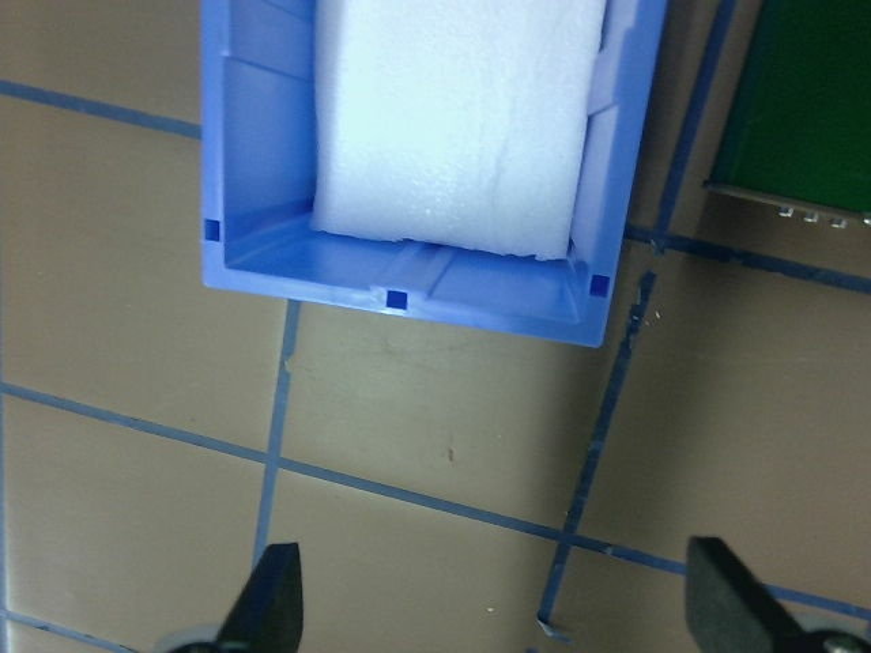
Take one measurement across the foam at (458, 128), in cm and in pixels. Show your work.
Real span ≈ 16.5 cm
Edge pixels: (319, 126), (584, 130)
Apparent span = √((584 − 319)² + (130 − 126)²) = 265 px
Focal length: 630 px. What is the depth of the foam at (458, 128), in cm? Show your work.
Depth = focal length × real span / apparent span = 630 × 16.5 / 265 = 39.2 cm
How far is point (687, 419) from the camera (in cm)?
45.2
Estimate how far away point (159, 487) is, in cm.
53.8
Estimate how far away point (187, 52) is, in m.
0.431
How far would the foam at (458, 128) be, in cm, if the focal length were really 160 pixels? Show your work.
Depth = focal length × real span / apparent span = 160 × 16.5 / 265 = 10.0 cm
